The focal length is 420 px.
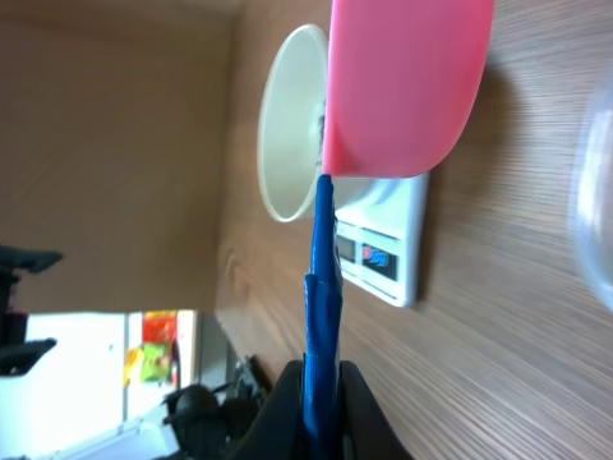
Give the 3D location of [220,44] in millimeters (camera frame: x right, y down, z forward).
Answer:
(-216, -471, 1054)

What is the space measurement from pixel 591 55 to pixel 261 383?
664 millimetres

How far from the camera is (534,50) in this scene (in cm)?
25.6

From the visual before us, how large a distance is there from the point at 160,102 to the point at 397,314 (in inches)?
34.34

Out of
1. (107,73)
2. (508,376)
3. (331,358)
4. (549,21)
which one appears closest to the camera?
(331,358)

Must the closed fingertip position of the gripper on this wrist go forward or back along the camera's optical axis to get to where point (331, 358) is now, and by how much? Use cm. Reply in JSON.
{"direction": "back", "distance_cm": 2.1}

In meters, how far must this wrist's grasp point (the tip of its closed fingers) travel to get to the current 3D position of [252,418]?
0.61

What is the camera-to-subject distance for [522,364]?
25.9 centimetres

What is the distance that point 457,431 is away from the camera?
0.31 metres

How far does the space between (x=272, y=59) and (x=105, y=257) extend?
652 millimetres

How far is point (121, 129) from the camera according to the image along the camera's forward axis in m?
1.00

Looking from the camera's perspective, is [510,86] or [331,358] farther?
[510,86]

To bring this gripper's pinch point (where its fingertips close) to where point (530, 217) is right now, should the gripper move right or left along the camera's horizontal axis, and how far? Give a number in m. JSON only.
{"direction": "right", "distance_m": 0.139}

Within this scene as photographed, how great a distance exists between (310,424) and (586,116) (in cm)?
24.1

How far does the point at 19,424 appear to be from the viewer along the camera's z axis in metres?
2.47

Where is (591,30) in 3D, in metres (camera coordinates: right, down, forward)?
(0.160, -0.112, 0.223)

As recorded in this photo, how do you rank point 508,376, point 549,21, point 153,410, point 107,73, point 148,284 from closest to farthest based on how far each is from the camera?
point 549,21 → point 508,376 → point 153,410 → point 107,73 → point 148,284

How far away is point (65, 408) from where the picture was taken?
254.6cm

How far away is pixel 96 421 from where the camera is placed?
2623 mm

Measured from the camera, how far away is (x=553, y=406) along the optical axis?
0.785ft

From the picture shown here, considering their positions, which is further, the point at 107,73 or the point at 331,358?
the point at 107,73

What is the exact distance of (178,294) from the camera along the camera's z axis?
3.726ft

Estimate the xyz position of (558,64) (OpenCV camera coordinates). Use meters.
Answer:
(0.152, -0.099, 0.240)

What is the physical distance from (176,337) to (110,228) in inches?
69.84

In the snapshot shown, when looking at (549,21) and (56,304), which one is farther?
(56,304)

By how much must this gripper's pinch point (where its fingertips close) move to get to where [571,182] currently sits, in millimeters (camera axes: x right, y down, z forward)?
(150, -63, 137)

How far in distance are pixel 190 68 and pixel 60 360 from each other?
7.225 feet
